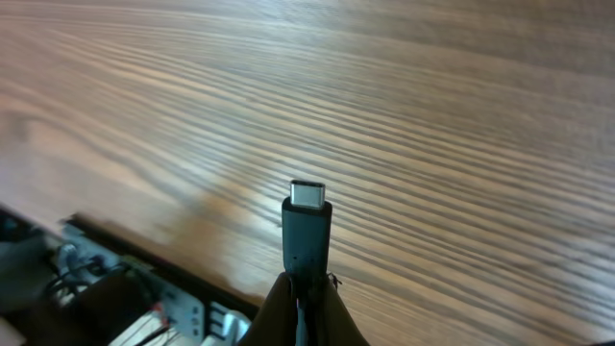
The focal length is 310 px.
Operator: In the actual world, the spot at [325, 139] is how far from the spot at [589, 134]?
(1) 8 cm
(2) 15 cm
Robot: (2)
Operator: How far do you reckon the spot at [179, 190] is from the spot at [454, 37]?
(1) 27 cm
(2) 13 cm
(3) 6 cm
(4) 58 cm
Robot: (1)
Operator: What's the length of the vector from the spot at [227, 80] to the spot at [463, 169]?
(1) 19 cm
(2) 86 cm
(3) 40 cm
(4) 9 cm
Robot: (1)
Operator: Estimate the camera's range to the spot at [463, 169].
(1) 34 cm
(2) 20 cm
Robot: (2)
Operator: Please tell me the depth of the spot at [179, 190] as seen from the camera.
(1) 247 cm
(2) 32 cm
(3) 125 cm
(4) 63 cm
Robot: (2)
